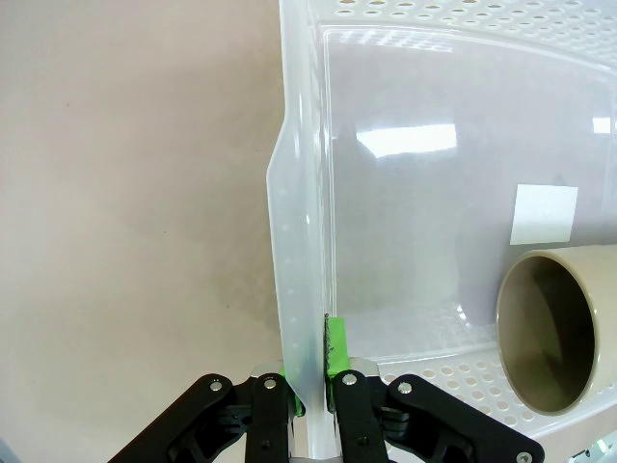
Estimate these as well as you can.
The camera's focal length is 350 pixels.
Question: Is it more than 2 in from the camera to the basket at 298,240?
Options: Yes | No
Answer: Yes

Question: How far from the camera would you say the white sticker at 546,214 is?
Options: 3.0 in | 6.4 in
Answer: 6.4 in

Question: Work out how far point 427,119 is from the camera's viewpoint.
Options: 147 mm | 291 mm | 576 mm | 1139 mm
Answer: 147 mm

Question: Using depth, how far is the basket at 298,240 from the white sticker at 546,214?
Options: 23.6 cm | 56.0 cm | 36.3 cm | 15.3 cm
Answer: 15.3 cm

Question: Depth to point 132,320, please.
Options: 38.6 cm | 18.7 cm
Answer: 18.7 cm

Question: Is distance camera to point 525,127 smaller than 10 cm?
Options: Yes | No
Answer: No

